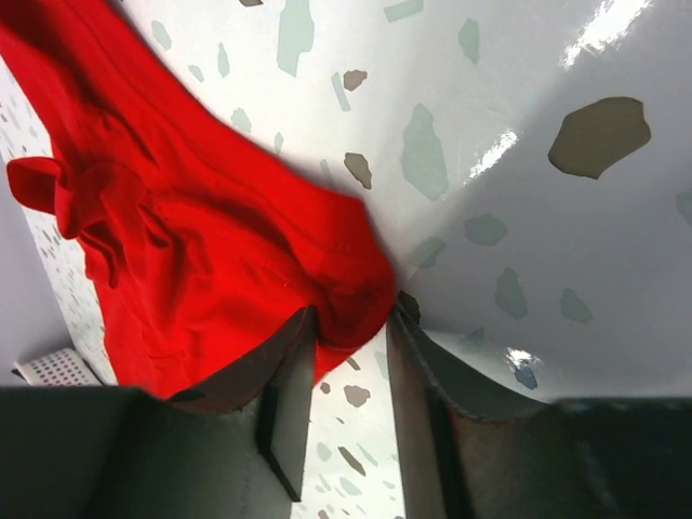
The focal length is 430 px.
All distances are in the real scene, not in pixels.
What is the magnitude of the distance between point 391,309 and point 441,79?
0.236 feet

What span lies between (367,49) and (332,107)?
2.1 centimetres

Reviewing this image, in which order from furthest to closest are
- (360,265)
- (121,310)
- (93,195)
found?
(121,310)
(93,195)
(360,265)

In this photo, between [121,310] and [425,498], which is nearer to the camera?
[425,498]

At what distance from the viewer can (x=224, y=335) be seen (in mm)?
223

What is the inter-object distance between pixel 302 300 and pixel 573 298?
0.315ft

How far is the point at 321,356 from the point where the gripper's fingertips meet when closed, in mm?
27

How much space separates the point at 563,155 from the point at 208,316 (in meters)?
0.186

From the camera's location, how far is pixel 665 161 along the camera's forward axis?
0.259 feet

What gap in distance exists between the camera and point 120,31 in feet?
0.547

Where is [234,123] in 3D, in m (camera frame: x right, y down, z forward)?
(-0.045, -0.053, 0.157)

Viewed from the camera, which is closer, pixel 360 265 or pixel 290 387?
pixel 290 387

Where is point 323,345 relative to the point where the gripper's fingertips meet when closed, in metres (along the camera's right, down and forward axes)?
(-0.010, 0.011, 0.008)

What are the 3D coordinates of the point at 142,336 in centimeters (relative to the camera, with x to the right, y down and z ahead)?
(-16.3, 5.4, 32.3)

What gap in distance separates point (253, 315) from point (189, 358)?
10.2cm

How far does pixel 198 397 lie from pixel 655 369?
3.99 inches

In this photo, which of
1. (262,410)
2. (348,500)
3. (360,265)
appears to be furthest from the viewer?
(348,500)

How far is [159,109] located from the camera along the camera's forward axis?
6.92 inches

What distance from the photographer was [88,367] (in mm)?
785

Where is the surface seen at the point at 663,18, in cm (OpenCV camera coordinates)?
(5.1, -4.1, 7.0)

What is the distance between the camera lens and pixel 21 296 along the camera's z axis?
0.642m

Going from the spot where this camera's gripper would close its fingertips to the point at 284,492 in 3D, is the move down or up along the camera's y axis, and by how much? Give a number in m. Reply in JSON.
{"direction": "down", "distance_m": 0.025}

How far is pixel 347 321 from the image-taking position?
153mm

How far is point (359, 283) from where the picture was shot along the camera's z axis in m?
0.143

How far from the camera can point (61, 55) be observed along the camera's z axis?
0.198 m

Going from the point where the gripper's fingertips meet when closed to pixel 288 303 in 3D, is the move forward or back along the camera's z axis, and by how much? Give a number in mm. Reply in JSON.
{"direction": "forward", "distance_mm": 27}
